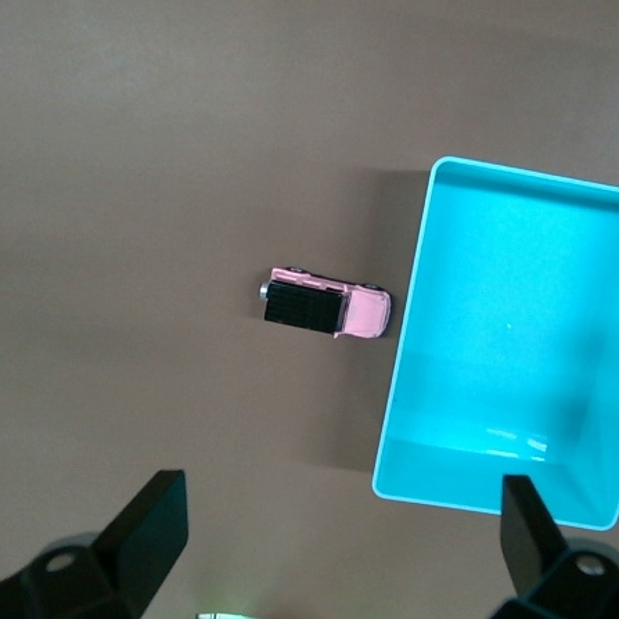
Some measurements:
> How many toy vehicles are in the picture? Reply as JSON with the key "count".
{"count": 1}
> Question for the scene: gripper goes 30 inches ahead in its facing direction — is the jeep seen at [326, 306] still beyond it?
no
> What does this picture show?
A pink and black toy car sits on a plain grey-brown surface next to a bright blue plastic bin, with two black gripper fingers at the bottom of the view.
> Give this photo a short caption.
Toy car beside a blue bin
